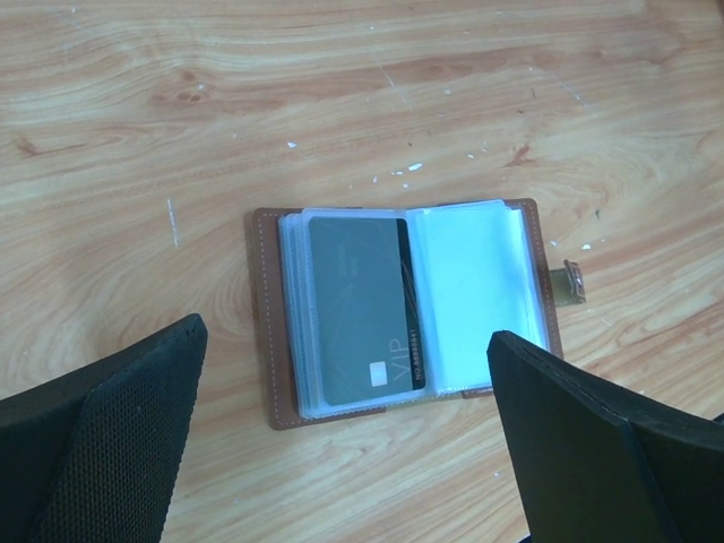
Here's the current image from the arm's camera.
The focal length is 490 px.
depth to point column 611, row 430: 0.080 m
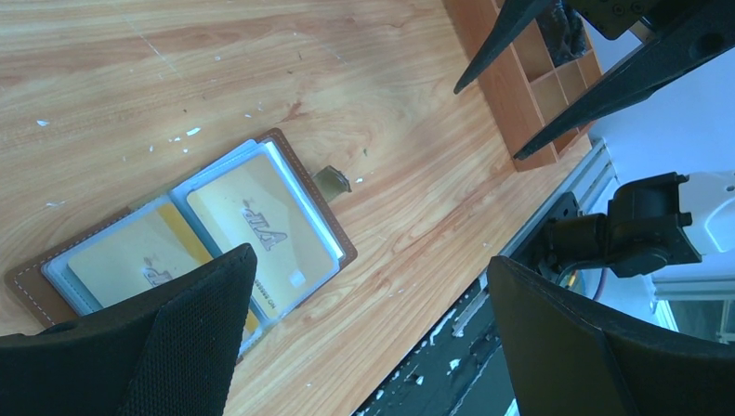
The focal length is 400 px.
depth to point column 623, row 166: 0.695 m
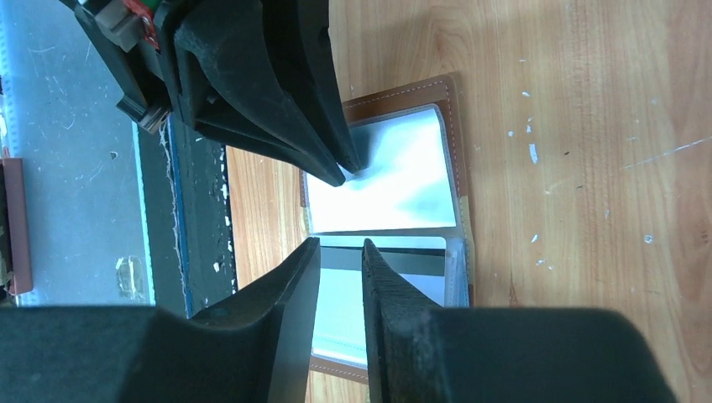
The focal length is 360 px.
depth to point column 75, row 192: 0.430 m
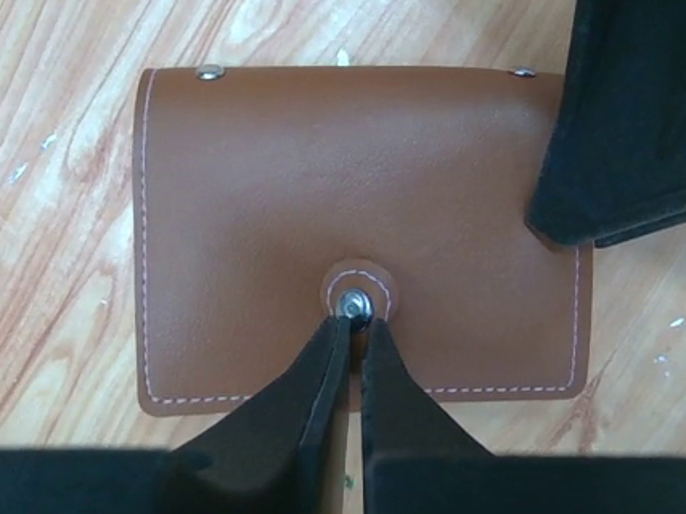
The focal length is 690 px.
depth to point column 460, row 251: 0.156 m
